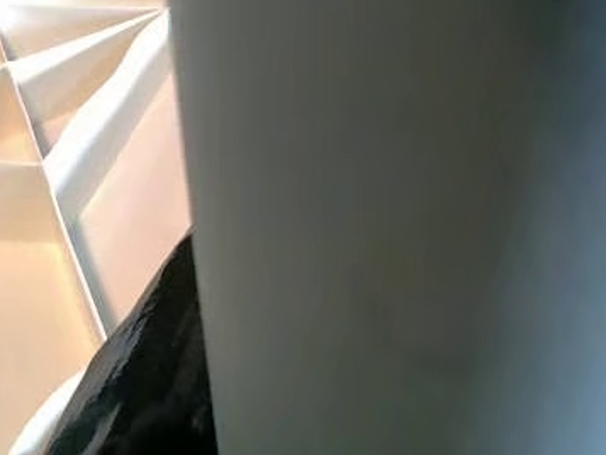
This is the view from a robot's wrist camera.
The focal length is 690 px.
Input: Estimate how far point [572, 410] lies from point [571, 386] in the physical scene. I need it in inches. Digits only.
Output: 0.1
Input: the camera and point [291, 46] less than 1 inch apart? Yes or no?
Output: No
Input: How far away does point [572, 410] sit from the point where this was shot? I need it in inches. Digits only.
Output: 2.2
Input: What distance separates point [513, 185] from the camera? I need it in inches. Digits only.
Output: 1.9
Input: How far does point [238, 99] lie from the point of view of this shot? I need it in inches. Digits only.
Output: 2.1
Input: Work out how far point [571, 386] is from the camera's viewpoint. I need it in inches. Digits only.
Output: 2.2
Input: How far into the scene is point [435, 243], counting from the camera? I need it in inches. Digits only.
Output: 2.0
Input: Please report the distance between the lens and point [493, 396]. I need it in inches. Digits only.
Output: 2.2
